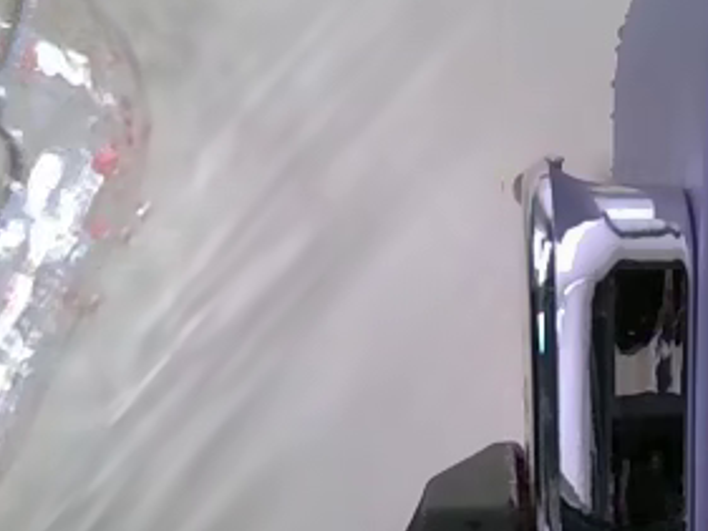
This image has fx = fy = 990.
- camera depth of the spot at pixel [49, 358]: 10 in
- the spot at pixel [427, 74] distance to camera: 10 in
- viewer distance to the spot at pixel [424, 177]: 10 in
